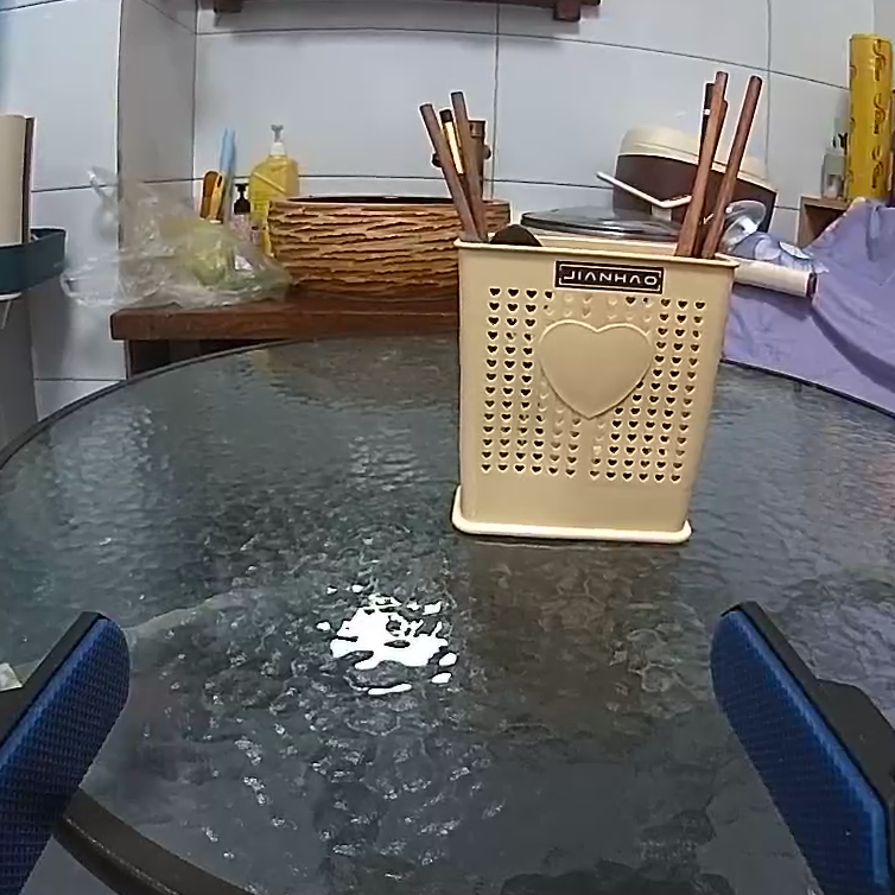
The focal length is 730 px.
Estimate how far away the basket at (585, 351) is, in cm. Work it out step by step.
True size ≈ 13.1 cm
Edge pixels: (460, 385), (713, 394)
Size in the image = sqrt((713 - 460)^2 + (394 - 385)^2) = 253 px
Depth = focal length * true size / size in the image = 730 * 13.1 / 253 = 37.8 cm
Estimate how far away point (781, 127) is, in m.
1.357
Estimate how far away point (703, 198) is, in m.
0.374
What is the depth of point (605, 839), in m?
0.195
